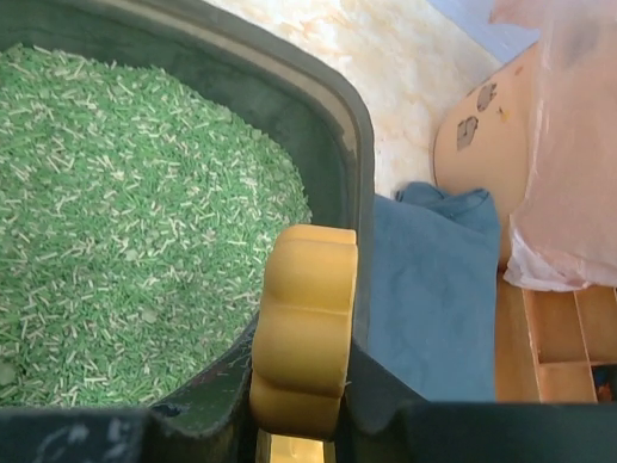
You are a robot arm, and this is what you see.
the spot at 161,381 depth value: 26.1cm.
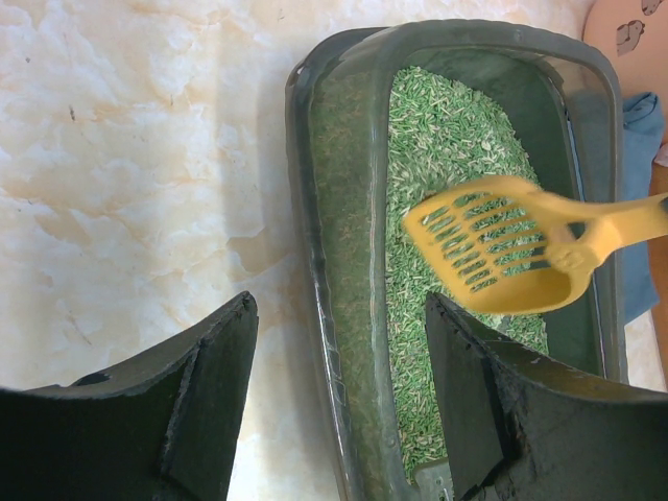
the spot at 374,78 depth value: 19.7cm.
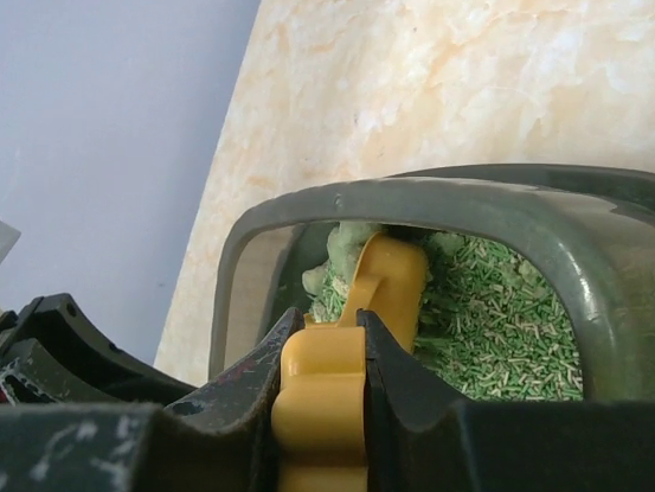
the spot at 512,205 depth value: 11.5cm.
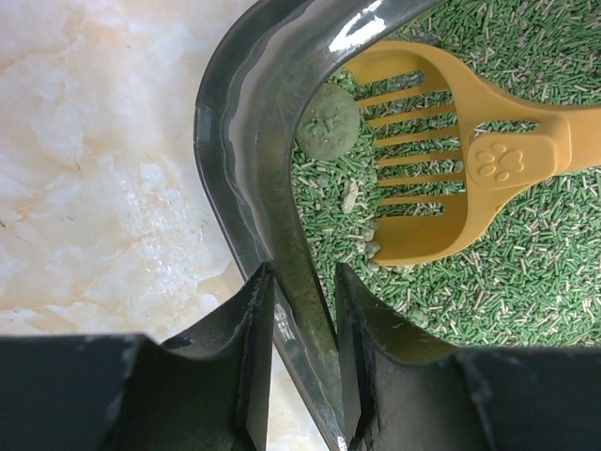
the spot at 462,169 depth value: 20.0cm.
